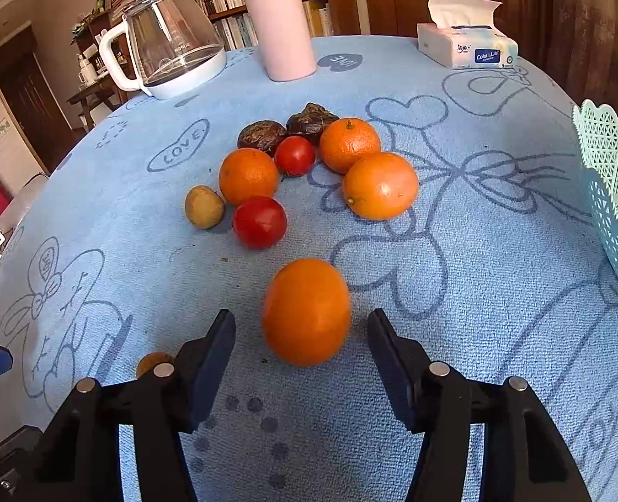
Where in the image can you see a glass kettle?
(169, 55)

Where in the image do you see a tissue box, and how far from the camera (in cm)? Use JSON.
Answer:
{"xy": [466, 44], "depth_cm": 23.3}

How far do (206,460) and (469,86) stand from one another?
37.4cm

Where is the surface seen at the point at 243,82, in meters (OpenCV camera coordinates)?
(-0.085, -0.221, 0.314)

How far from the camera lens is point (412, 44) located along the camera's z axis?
0.326m

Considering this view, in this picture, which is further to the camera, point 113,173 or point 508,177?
point 113,173

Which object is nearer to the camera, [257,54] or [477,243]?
[477,243]

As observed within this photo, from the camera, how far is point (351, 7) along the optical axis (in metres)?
0.825

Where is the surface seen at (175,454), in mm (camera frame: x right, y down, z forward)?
(-29, 45, 44)

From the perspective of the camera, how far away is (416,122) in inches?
7.92

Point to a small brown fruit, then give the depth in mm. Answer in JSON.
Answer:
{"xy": [204, 207], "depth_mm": 160}

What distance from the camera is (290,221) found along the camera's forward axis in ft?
0.547

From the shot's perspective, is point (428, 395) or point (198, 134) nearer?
point (428, 395)

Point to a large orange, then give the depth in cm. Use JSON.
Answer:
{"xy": [306, 311], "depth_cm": 9.9}

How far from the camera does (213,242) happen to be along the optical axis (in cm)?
16.7

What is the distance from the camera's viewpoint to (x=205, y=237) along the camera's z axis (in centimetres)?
17.0

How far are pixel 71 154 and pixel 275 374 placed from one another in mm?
466

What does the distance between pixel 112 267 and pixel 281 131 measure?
164 millimetres

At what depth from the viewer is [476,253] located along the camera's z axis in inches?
5.14

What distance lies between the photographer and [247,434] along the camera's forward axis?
10.1 cm

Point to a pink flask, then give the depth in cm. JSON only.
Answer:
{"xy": [281, 18], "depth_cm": 23.1}

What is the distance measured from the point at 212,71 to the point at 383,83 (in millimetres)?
277
